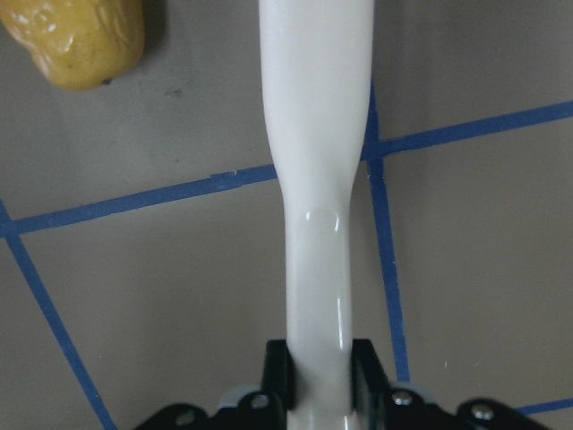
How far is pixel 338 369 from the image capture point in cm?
13.1

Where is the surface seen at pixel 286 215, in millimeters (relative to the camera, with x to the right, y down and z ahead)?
(-2, 1, 139)

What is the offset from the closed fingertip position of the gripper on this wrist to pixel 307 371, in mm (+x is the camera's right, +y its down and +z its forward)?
(-6, -10, -30)

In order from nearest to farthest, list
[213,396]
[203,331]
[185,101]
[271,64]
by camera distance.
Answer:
[271,64] → [185,101] → [203,331] → [213,396]

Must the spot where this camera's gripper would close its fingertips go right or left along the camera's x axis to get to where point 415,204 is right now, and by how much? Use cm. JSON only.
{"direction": "right", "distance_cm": 7.0}

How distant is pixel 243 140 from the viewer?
25.0 centimetres

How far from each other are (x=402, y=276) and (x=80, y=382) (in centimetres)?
25.4

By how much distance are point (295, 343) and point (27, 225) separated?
0.219 m

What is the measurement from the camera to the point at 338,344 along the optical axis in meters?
0.130

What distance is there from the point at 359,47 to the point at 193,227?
177 mm

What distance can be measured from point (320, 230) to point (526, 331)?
26.0cm

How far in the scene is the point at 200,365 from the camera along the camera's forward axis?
1.025ft

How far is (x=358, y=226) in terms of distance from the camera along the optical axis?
27.4cm

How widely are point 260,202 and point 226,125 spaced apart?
52mm

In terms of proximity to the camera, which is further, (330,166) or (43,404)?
(43,404)

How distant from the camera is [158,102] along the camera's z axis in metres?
0.239

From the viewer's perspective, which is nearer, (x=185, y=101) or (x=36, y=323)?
(x=185, y=101)

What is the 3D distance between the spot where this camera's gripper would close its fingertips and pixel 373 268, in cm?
13.5

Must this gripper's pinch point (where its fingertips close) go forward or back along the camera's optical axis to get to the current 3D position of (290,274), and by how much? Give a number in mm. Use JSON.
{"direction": "back", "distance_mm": 27}

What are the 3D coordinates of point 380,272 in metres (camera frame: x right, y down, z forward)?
(0.062, 0.042, 0.286)

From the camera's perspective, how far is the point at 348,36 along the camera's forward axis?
0.408 ft

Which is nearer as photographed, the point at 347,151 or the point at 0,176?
the point at 347,151

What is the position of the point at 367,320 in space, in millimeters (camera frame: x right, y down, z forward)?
(55, 79, 301)

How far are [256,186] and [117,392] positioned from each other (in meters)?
0.201

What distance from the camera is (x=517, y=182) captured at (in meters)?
0.265

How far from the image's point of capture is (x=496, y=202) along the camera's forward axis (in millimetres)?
269

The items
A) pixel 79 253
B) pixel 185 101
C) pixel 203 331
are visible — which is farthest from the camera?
pixel 203 331
